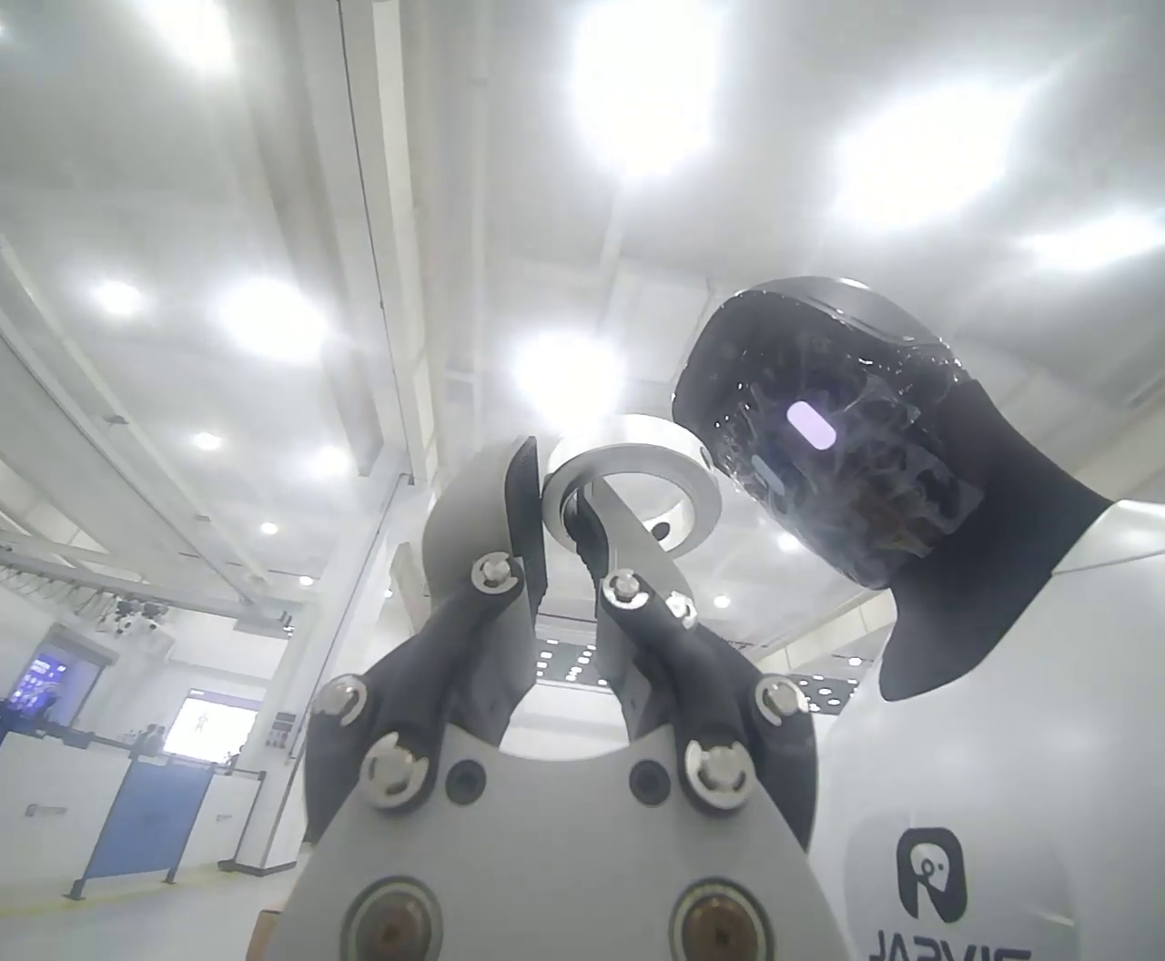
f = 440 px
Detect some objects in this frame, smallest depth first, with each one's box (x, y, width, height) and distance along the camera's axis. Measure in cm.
black humanoid robot head: [673, 277, 310, 311], 27.1 cm
blue partition panel: [84, 761, 129, 118], 352.9 cm
bright display screen: [164, 696, 93, 67], 498.1 cm

